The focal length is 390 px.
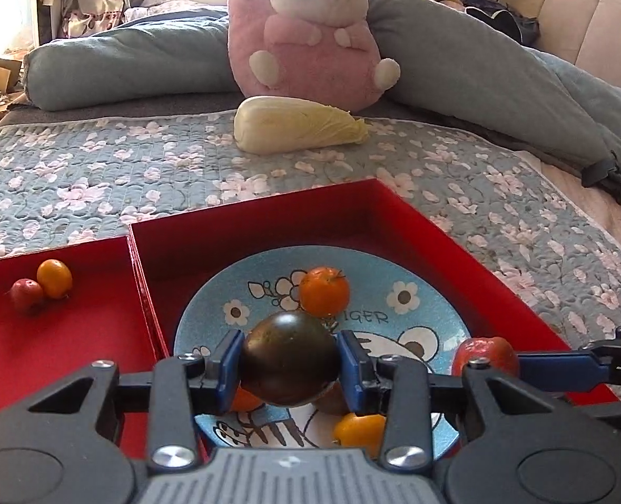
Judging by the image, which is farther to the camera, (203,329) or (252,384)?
(203,329)

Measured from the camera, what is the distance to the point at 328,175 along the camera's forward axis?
20.12 inches

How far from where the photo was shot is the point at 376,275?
0.324 m

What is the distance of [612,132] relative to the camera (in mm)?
693

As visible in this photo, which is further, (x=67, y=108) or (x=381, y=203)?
(x=67, y=108)

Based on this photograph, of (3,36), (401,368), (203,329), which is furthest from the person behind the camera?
(3,36)

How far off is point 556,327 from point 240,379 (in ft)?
1.095

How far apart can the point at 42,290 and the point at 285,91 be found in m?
0.513

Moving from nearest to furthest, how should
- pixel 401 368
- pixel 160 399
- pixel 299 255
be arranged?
pixel 160 399, pixel 401 368, pixel 299 255

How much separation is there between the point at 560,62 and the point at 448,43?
0.348m

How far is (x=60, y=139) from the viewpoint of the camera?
533 millimetres

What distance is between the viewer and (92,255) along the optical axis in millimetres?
305

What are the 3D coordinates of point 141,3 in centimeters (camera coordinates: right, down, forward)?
(-95.1, -143.1, 178.4)

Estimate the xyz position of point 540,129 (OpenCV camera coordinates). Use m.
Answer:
(0.495, -0.259, 0.711)

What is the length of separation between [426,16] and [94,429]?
3.038ft

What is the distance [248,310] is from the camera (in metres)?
0.297

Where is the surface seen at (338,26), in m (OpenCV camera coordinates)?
(0.055, -0.414, 0.641)

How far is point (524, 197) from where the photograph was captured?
0.537 meters

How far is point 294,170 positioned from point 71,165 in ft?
1.032

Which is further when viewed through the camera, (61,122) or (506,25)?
(506,25)

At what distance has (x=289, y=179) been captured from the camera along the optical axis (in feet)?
1.619

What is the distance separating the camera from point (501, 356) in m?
0.148

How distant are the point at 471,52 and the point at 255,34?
0.466 m
